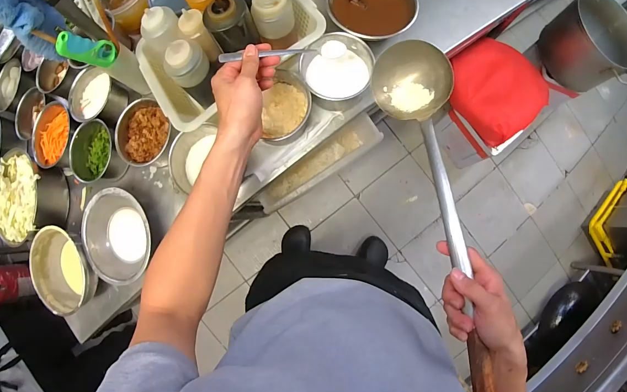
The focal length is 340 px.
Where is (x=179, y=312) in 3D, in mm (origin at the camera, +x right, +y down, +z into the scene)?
(-157, 133, 353)

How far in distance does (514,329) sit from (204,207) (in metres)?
0.376

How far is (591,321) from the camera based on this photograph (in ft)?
2.693

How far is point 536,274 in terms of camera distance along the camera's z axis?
1.356 metres

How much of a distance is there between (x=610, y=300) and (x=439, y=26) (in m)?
1.085

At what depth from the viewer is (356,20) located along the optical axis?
1.809 feet

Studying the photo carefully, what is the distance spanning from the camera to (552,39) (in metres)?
0.917

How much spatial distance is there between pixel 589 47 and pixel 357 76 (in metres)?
0.885

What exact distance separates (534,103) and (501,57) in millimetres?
206

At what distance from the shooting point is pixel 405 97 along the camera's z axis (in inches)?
19.23

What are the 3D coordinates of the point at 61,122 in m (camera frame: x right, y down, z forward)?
(-0.547, -0.141, 0.564)

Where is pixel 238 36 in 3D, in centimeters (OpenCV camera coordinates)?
(-12.0, -23.7, 46.7)

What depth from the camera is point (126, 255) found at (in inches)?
23.33

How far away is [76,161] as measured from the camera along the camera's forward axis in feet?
1.968

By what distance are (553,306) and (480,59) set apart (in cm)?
111.9

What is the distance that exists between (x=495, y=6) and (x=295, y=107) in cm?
51.0

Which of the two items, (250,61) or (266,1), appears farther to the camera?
(266,1)

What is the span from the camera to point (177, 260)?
36.0cm

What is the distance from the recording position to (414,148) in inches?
57.22
